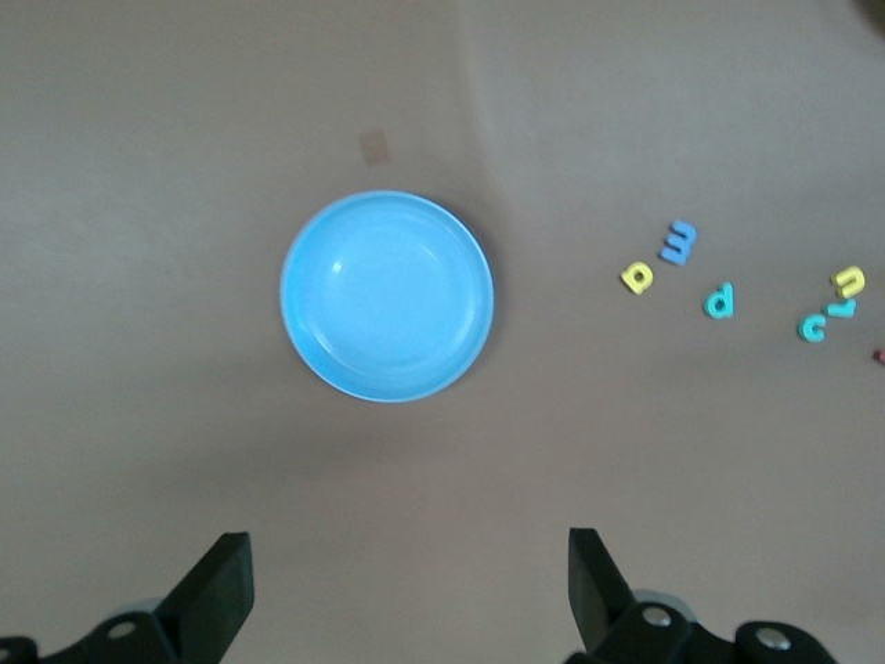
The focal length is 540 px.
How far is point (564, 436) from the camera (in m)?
0.550
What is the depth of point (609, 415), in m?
0.545
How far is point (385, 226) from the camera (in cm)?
50.5
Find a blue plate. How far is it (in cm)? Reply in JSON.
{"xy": [389, 293], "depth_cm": 51.9}
